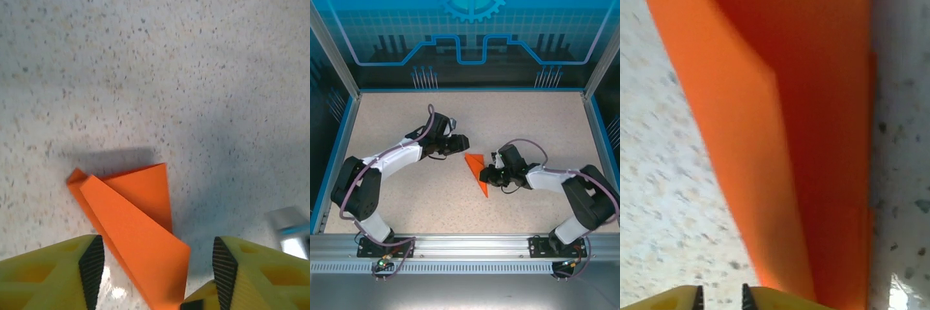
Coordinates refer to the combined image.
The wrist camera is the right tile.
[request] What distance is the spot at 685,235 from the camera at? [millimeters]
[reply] 153 millimeters
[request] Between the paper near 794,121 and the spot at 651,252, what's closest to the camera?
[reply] the paper near 794,121
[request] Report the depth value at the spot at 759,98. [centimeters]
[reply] 11.2 centimeters
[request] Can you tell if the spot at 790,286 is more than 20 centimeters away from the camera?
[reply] no
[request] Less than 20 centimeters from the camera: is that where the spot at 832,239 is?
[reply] yes
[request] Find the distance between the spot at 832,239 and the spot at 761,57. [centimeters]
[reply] 5.5 centimeters
